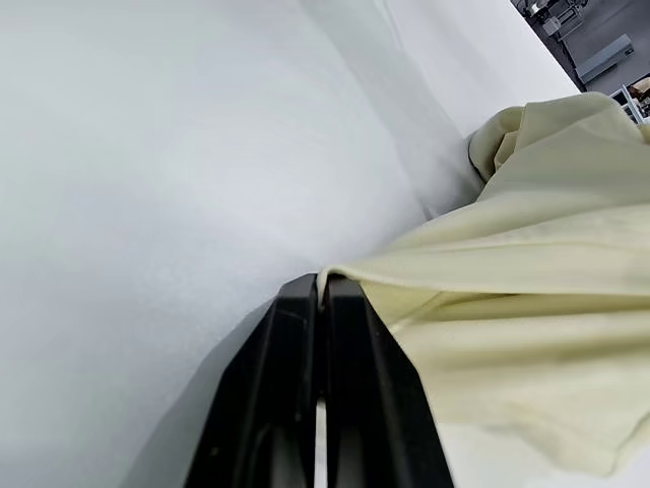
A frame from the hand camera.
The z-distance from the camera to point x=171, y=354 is 7.8 cm.
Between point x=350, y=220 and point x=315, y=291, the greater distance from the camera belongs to point x=350, y=220.
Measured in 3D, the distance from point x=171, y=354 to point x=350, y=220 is 8.1 cm.
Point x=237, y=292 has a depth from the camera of 9.3 cm.
